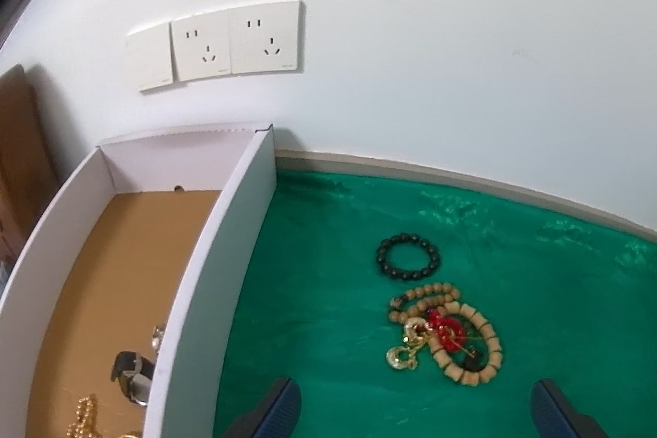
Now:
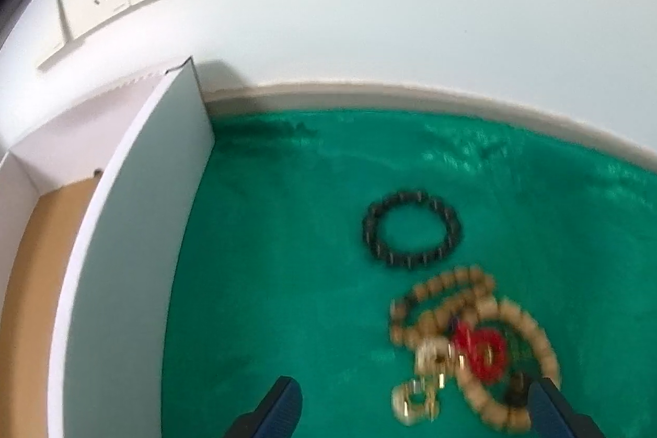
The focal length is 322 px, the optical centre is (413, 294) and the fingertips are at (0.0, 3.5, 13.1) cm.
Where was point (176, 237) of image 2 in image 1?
[250, 248]
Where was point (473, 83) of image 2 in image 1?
[456, 163]
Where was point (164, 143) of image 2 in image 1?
[256, 181]
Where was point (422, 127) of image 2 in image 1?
[420, 193]
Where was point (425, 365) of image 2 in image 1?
[410, 332]
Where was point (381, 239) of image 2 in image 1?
[388, 262]
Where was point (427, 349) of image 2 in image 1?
[411, 323]
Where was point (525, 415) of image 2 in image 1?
[475, 375]
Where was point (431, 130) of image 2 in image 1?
[425, 195]
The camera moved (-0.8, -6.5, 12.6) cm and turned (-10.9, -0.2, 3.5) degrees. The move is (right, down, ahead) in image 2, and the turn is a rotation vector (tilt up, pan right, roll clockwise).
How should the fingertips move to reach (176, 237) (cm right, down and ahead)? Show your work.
Match in image 1: (250, 248)
Lens distortion: too large to triangulate
Depth ≈ 19.6 cm
Right of the camera ≈ -18.2 cm
Down from the camera ≈ -4.4 cm
From the fingertips = (right, down, depth) − fingertips = (-18.2, -4.4, 19.6) − (0.0, 3.5, 13.1) = (-18.2, -7.9, 6.5) cm
If I closed now, would that point be between the fingertips? no
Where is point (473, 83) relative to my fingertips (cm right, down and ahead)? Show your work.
Match in image 1: (456, 163)
Lens distortion: too large to triangulate
Depth ≈ 24.7 cm
Right of the camera ≈ 5.6 cm
Down from the camera ≈ -19.5 cm
From the fingertips = (right, down, depth) − fingertips = (5.6, -19.5, 24.7) − (0.0, 3.5, 13.1) = (5.6, -23.0, 11.6) cm
If I closed now, would that point be between the fingertips? no
